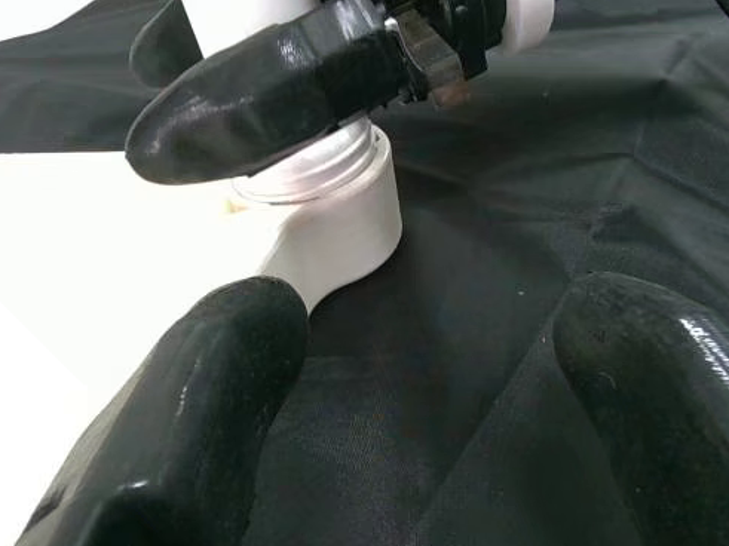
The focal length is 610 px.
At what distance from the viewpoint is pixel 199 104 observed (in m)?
0.126

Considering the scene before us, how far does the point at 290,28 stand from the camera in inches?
5.07

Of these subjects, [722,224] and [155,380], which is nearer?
[155,380]

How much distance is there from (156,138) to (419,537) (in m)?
0.107

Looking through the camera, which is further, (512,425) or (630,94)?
(630,94)

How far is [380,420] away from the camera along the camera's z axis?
0.165 meters

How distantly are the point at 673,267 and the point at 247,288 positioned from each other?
0.150 metres

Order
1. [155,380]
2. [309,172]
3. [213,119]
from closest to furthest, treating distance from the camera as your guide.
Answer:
[155,380] → [213,119] → [309,172]

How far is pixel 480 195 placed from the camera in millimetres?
234

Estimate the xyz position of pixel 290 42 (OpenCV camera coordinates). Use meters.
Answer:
(-0.015, -0.049, 0.127)

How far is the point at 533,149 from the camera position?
0.251m

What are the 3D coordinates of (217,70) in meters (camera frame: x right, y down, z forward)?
(-0.031, -0.043, 0.129)

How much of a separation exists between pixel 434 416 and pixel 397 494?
0.078 feet

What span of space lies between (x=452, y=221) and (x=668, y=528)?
165mm

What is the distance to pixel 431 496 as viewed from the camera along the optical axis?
145 millimetres

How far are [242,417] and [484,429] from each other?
0.097 metres

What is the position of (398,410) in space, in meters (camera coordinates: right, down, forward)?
(0.010, 0.038, 0.166)

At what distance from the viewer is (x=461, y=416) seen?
15.9 centimetres

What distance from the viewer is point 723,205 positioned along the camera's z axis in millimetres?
204

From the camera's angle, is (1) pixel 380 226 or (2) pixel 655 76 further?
(2) pixel 655 76

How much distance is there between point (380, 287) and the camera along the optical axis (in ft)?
0.680

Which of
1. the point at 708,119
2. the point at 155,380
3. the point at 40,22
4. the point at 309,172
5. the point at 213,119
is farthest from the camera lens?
the point at 40,22
